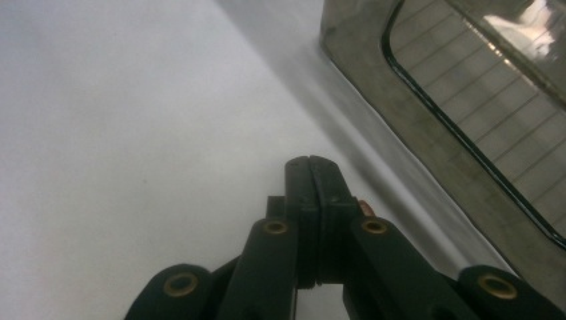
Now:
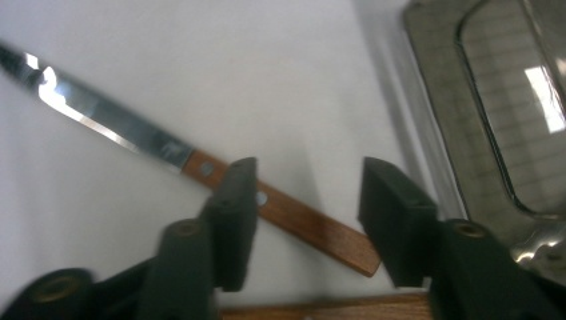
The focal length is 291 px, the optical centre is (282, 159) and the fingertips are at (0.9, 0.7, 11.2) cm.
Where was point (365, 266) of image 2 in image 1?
out of view
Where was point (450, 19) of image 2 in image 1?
[371, 34]
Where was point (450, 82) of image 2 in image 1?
[406, 103]
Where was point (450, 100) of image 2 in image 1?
[414, 121]
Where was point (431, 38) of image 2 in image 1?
[361, 58]
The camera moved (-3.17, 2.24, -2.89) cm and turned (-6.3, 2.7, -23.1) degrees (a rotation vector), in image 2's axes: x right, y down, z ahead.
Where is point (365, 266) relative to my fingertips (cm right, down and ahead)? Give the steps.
In image 1: out of view, so can't triangulate
Estimated depth ≈ 13.1 cm
Right of the camera = (x − centre x) × depth ÷ focal length = (365 − 282) × 13.1 ÷ 291 = 3.7 cm
Down from the camera = (y − centre y) × depth ÷ focal length = (266 − 159) × 13.1 ÷ 291 = 4.8 cm
Offset = (right, down, depth) − fingertips = (3.7, 4.8, 13.1) − (0.9, 0.7, 11.2) = (2.8, 4.1, 1.9) cm
Between the fingers? no
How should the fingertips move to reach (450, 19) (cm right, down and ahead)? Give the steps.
In image 1: (371, 34)
Lens distortion: small
Corrected for the turn = (371, 34) rotated by (6.3, -2.7, 23.1) degrees = (410, 42)
Shift in x = 410 − 450 = -40 px
Pixels from centre = 410 − 282 = 128 px
Depth = (focal length × move right − pixels from centre × move ahead) ÷ shift = (291 × (-3.17) − 128 × (-2.89)) ÷ (-40) = (-922.47 − (-369.92)) ÷ (-40) = -552.55 ÷ (-40) = 13.8 cm
Right of the camera ≈ 8.1 cm
Down from the camera ≈ -6.8 cm
Offset = (right, down, depth) − fingertips = (8.1, -6.8, 13.8) − (0.9, 0.7, 11.2) = (7.2, -7.5, 2.6) cm
Between the fingers? no
